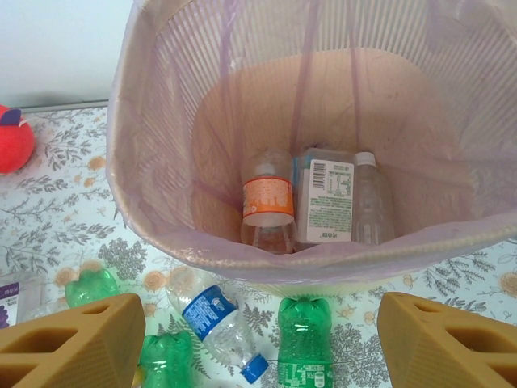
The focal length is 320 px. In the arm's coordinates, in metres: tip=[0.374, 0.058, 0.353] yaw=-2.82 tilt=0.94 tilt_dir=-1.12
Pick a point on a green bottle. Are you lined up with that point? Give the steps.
Green bottle: at (304, 318)
Going straight down, the gripper lands at: (304, 342)
Offset right in the picture ~ 0.002 m
Offset up in the picture ~ 0.025 m
Picture right, in the arm's axes = (cos(yaw), sin(yaw)) = (cos(-2.82), sin(-2.82)) = (-0.949, -0.316)
Picture up, in the arm's axes = (-sin(yaw), cos(yaw)) = (0.316, -0.949)
Move = offset right * picture right + offset up * picture up = 0.002 * (-0.949, -0.316) + 0.025 * (0.316, -0.949) = (0.006, -0.024) m
Target = tip + move = (0.374, 0.058) + (0.006, -0.024) = (0.380, 0.034) m
Distance to move = sqrt(0.006**2 + (-0.024)**2) = 0.025 m
Lined up (within 0.02 m)? 0.025 >= 0.02, so no
